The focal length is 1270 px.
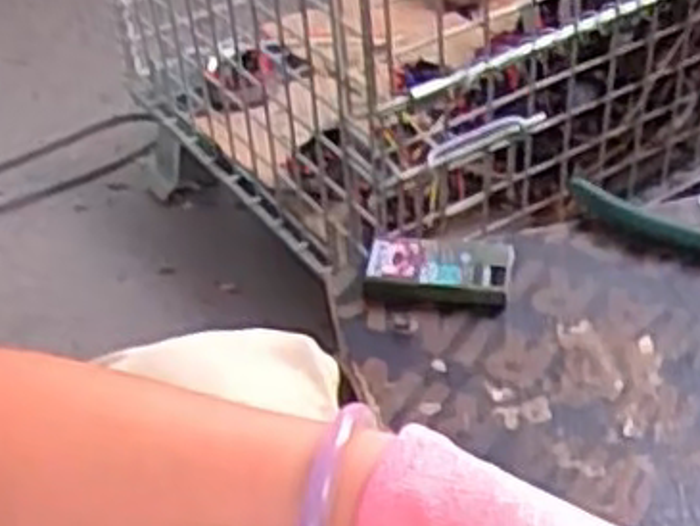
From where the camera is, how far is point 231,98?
4.731ft

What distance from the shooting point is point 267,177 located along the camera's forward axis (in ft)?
4.518

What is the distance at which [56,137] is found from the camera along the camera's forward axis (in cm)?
175.9

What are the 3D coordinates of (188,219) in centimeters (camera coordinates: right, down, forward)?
(-19.9, -5.3, 159.9)

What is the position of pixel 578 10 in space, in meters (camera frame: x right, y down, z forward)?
(0.207, -0.229, 1.149)

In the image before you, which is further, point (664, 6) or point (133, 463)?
point (664, 6)

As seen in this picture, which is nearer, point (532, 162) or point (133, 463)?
point (133, 463)

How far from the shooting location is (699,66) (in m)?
1.280

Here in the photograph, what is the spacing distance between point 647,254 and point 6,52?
1.566 metres

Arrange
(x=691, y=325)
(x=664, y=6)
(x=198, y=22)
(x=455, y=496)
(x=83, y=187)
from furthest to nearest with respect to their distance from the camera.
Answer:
(x=83, y=187)
(x=198, y=22)
(x=664, y=6)
(x=691, y=325)
(x=455, y=496)

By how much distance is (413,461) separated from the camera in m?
0.413

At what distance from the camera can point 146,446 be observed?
0.429 m

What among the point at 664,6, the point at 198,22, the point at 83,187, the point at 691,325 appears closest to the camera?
the point at 691,325

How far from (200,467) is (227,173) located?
1021mm

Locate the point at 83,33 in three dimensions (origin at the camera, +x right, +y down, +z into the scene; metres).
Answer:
(-0.404, -0.348, 1.976)

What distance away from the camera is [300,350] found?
53.5cm

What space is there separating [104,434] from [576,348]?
0.221 meters

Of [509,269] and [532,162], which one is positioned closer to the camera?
[509,269]

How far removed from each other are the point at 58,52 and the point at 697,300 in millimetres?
1542

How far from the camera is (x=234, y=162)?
4.665ft

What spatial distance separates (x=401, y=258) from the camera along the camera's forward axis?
0.595 m

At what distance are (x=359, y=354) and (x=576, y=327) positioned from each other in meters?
0.098

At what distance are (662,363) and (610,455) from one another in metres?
0.057
